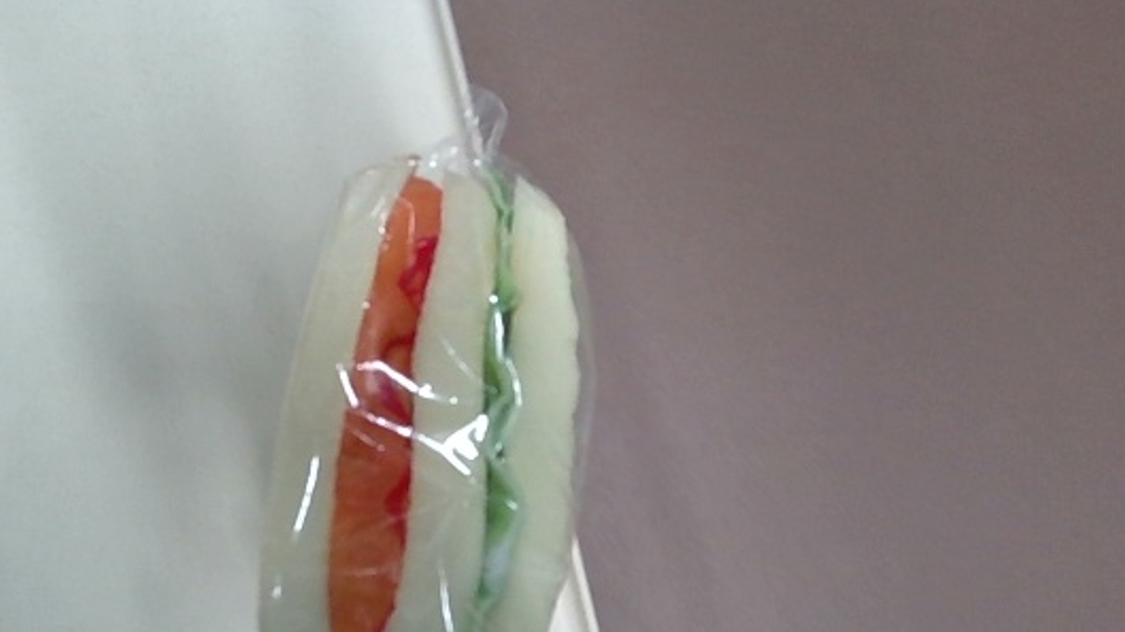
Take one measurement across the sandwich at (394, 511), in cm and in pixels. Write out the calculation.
Real span ≈ 5.0 cm
Edge pixels: (268, 506), (570, 519)
Span in the image = sqrt((570 - 268)^2 + (519 - 506)^2) = 302 px
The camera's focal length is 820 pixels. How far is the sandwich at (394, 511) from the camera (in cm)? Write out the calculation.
Distance = focal length * real span / span in the image = 820 * 5.0 / 302 = 13.6 cm
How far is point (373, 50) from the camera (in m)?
0.311
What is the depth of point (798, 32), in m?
0.314
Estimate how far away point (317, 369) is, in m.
0.136
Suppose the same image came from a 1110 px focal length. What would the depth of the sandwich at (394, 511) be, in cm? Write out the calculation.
Distance = focal length * real span / span in the image = 1110 * 5.0 / 302 = 18.4 cm
